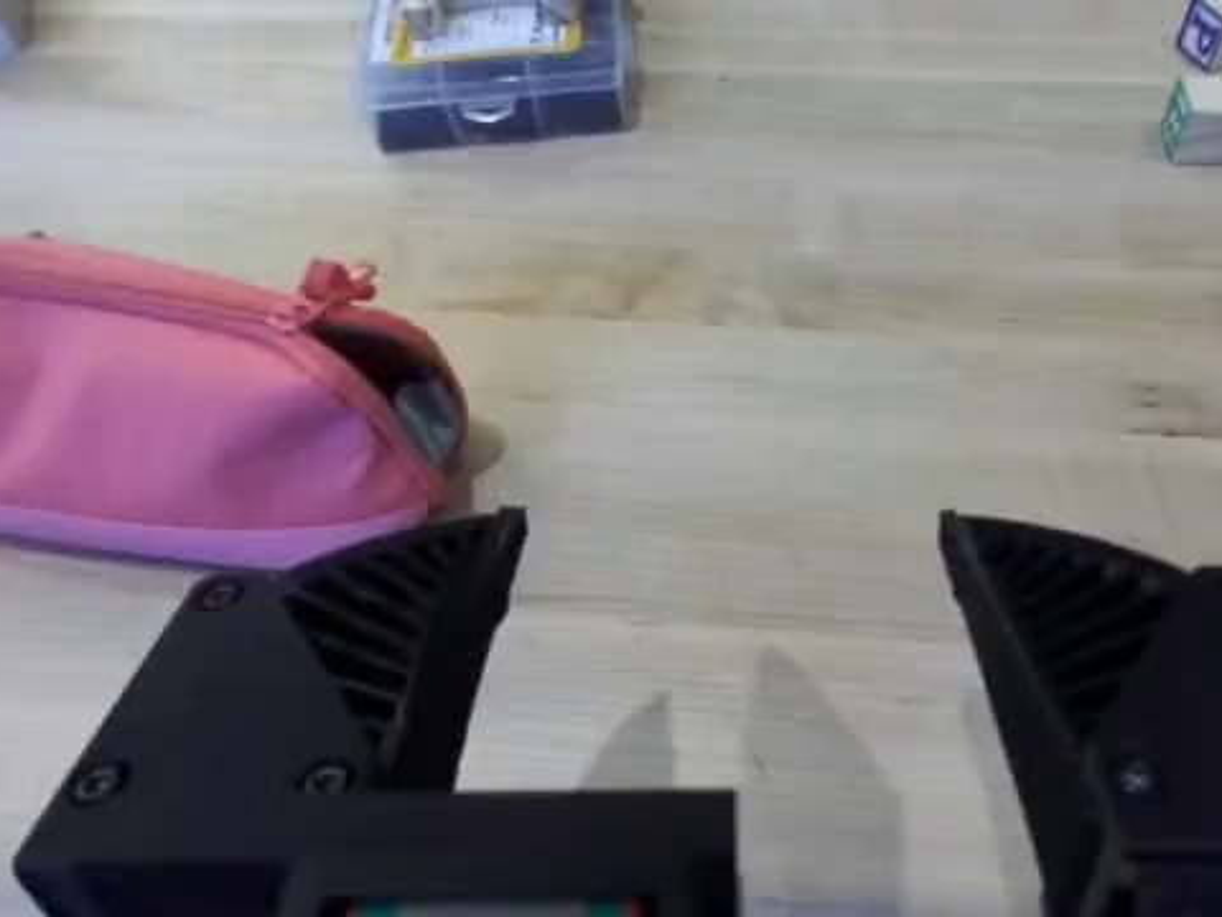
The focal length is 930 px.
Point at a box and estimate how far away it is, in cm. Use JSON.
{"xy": [518, 75], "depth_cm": 44.8}
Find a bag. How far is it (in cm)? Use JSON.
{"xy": [161, 411], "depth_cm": 29.8}
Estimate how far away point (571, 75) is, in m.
0.449
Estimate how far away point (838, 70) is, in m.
0.504
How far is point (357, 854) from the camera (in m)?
0.095
